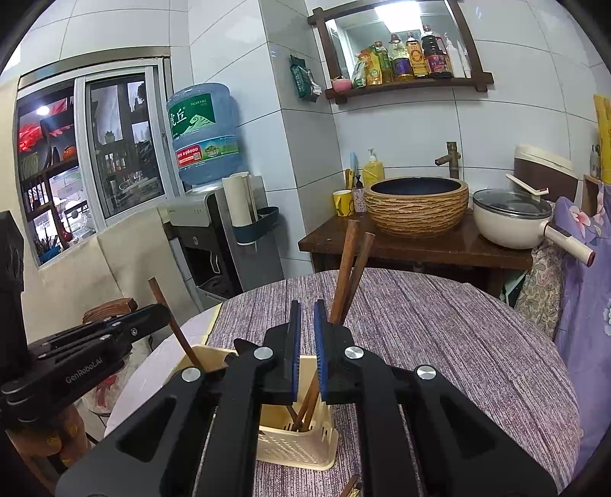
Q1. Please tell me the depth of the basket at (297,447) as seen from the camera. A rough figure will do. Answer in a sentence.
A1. From the viewpoint of this photo, the basket at (297,447) is 13 cm away.

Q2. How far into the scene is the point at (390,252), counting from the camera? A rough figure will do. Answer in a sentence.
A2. The point at (390,252) appears at a camera distance of 66 cm.

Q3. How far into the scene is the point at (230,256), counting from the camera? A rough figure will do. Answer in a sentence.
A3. Measured from the camera, the point at (230,256) is 81 cm away.

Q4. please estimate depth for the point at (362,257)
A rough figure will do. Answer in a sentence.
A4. The point at (362,257) sits 15 cm from the camera.

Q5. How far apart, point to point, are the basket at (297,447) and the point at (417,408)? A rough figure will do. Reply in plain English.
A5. Straight-line distance, the basket at (297,447) to the point at (417,408): 14 cm.

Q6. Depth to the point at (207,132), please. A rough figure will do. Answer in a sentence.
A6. The camera sees the point at (207,132) at a depth of 70 cm.

